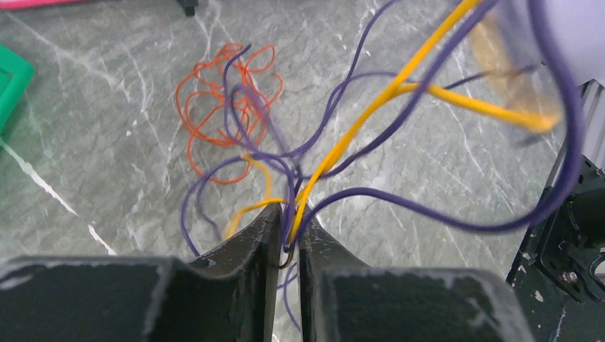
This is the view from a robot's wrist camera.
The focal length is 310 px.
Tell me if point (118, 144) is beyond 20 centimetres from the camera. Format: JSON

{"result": true}

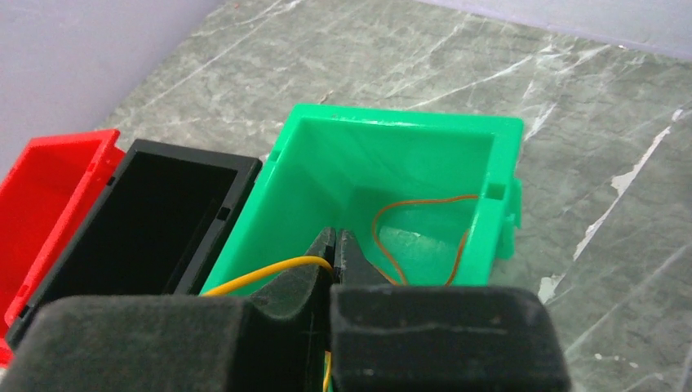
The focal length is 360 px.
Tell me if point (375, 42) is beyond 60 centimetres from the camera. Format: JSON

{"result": false}

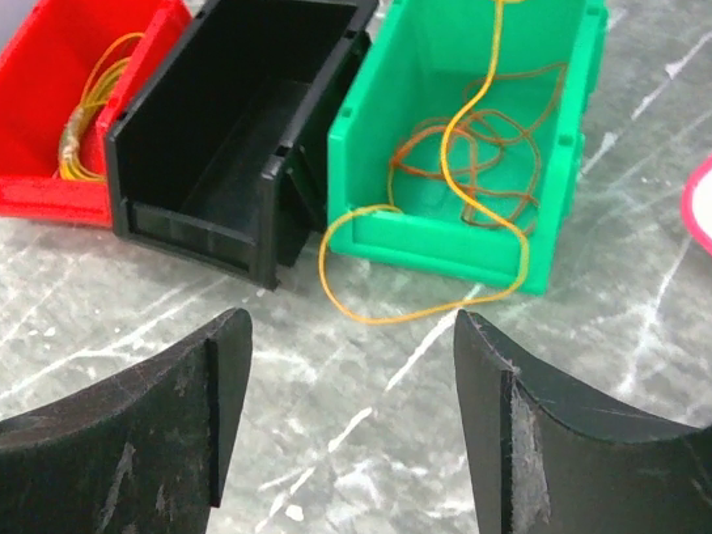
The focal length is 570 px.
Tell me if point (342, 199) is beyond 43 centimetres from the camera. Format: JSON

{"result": false}

